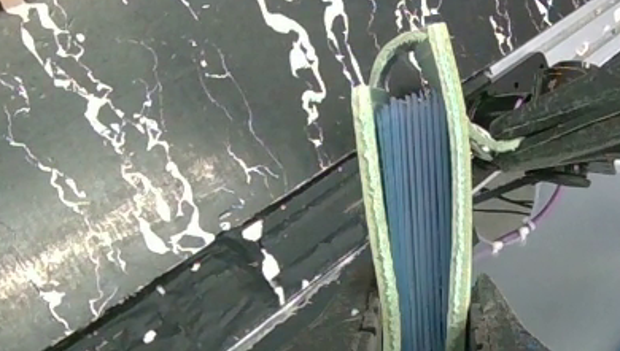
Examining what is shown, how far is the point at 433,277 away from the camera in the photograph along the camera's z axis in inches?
4.41

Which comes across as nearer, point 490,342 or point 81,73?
point 490,342

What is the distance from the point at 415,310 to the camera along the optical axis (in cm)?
11.3

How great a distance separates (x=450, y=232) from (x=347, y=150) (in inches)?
16.10

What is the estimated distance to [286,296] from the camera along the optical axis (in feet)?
1.629

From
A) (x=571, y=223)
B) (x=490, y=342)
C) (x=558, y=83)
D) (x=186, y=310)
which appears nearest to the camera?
(x=490, y=342)

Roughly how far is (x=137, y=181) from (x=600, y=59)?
479 millimetres

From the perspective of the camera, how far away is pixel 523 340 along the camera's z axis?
0.308 feet

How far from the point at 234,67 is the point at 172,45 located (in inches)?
1.68

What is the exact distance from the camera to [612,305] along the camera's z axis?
701 mm

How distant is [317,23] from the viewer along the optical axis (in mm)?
505

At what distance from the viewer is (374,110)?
0.372ft

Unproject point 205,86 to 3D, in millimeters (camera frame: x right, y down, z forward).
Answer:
(-64, -57, 463)

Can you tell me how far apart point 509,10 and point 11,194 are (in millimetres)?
428

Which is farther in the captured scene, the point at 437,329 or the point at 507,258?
the point at 507,258

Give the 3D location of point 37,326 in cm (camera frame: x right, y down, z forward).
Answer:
(-14.9, 8.5, 41.5)

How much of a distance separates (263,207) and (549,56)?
0.332 m

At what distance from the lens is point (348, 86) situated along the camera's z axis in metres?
0.520

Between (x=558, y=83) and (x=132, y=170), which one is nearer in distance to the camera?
(x=132, y=170)

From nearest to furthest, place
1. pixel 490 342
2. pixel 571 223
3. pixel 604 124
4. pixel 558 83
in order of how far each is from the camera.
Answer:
pixel 490 342 → pixel 604 124 → pixel 558 83 → pixel 571 223

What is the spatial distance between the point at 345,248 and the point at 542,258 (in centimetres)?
23.0

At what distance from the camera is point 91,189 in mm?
429

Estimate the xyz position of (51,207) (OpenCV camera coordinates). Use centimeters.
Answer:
(-14.2, 1.8, 41.8)
